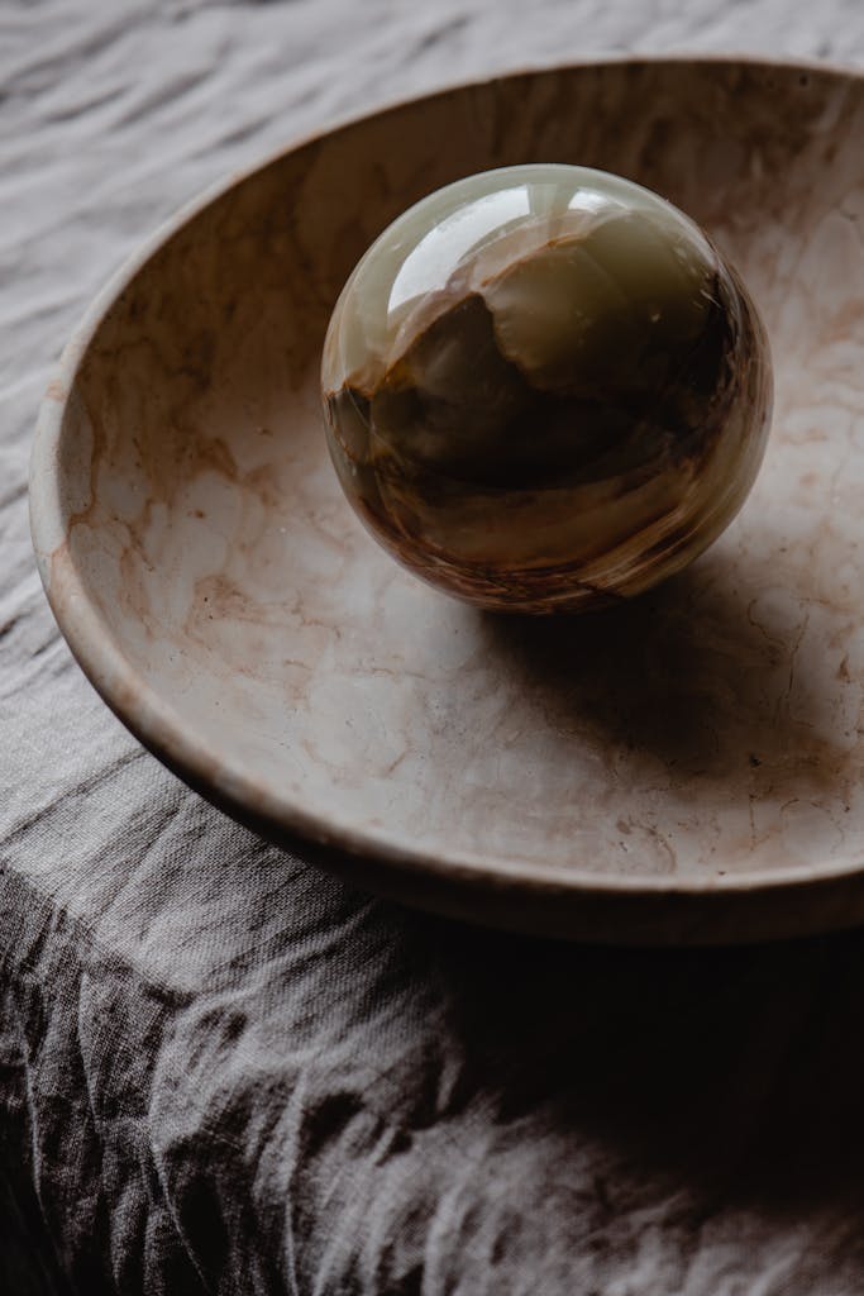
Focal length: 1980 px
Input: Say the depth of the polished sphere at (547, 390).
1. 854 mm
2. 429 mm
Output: 2.
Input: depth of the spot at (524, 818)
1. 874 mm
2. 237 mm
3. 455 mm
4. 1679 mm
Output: 3.
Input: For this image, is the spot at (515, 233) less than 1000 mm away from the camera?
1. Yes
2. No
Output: 1.
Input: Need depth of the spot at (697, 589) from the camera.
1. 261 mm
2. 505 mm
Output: 2.
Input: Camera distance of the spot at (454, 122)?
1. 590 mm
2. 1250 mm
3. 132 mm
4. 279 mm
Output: 1.
